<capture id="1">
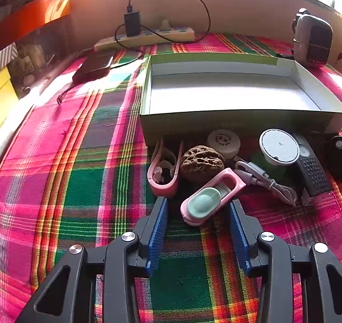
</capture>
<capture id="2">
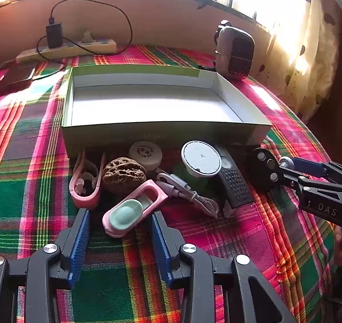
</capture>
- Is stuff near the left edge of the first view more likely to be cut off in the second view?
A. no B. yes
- B
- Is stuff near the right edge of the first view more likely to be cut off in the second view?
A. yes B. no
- B
